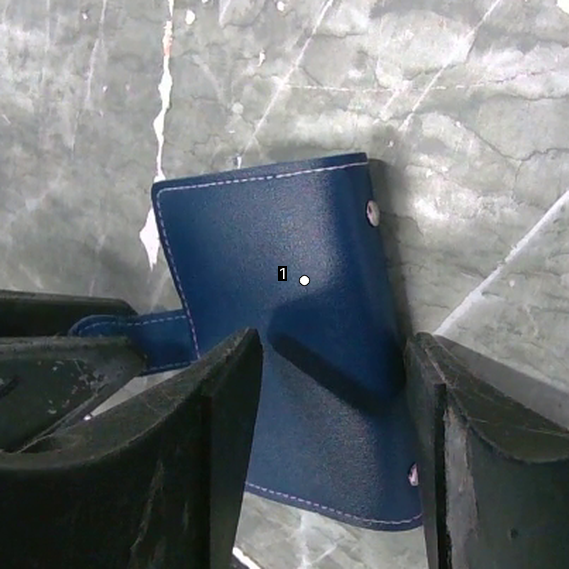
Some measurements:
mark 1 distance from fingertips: 1.9 cm.
